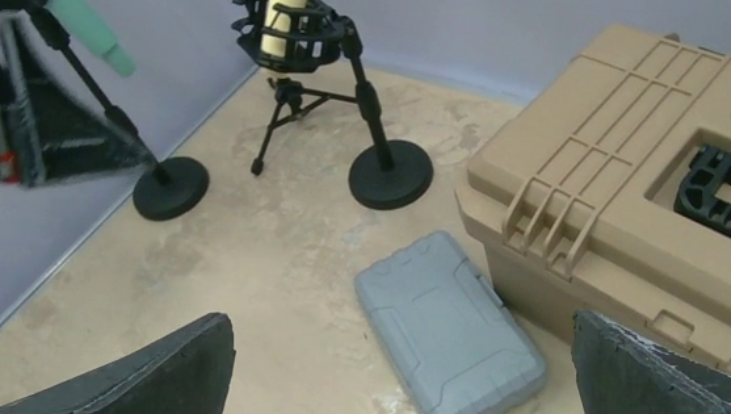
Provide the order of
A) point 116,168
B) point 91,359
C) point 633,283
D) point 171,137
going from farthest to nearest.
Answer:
point 171,137 → point 91,359 → point 116,168 → point 633,283

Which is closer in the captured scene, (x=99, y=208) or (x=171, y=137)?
(x=99, y=208)

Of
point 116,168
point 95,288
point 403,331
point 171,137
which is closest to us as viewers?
point 116,168

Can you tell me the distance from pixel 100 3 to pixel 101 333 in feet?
1.424

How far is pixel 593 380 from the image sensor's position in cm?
12.5

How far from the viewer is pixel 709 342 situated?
1.092 ft

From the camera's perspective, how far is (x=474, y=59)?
806mm

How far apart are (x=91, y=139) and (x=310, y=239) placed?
1.154ft

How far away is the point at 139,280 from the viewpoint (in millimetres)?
736

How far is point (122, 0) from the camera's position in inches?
32.39

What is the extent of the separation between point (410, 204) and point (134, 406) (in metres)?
0.620

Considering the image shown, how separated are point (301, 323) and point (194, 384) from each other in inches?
20.70

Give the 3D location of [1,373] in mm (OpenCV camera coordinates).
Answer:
(-437, 201, 697)

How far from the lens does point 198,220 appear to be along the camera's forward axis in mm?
780

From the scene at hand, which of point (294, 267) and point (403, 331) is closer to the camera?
point (403, 331)

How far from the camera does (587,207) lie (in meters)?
0.380

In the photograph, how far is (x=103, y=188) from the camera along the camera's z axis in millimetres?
853

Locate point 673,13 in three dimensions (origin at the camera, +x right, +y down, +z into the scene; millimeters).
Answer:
(322, -201, 587)

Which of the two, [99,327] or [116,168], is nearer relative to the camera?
[116,168]

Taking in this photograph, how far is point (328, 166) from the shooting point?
783mm

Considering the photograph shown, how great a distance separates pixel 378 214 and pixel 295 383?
0.228 meters

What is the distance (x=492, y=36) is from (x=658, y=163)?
1.368 feet

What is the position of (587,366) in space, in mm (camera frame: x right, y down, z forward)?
(53, 38, 129)
